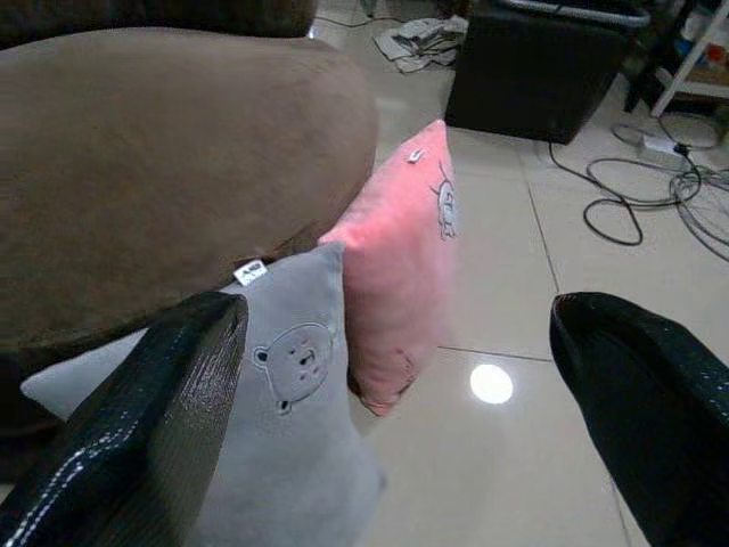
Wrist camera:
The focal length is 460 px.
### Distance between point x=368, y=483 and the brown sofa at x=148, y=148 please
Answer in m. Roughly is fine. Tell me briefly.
About 0.45 meters apart.

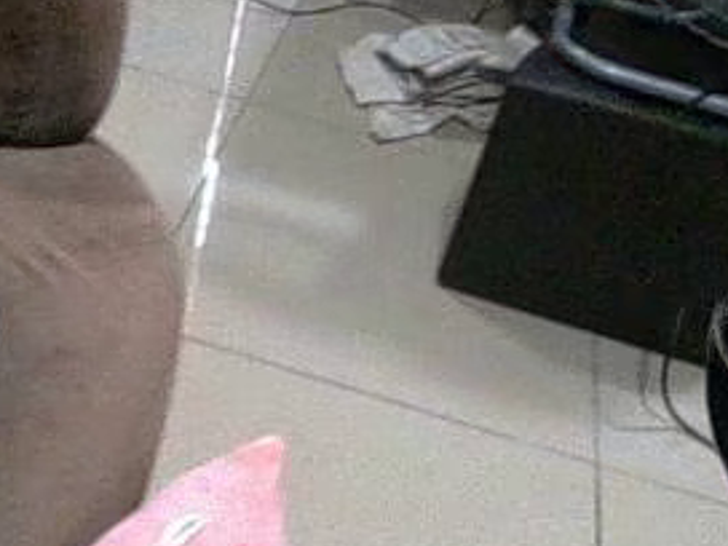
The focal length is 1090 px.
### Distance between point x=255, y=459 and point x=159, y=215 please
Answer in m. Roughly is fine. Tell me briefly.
About 0.25 meters apart.

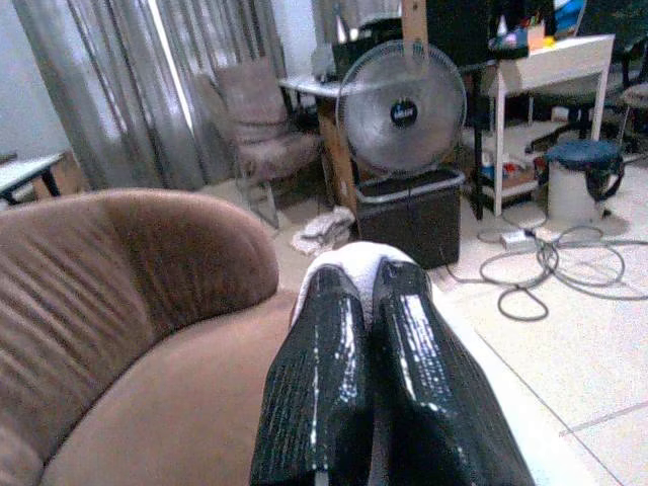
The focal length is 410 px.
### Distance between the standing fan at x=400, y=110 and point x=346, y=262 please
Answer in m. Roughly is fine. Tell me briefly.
About 1.40 meters apart.

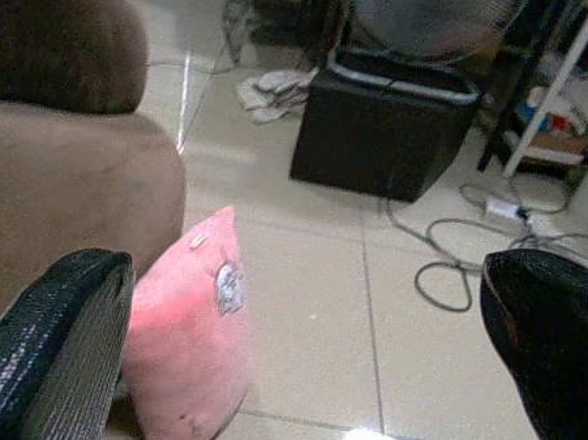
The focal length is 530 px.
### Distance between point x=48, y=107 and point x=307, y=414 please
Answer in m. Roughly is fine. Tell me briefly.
About 0.72 meters apart.

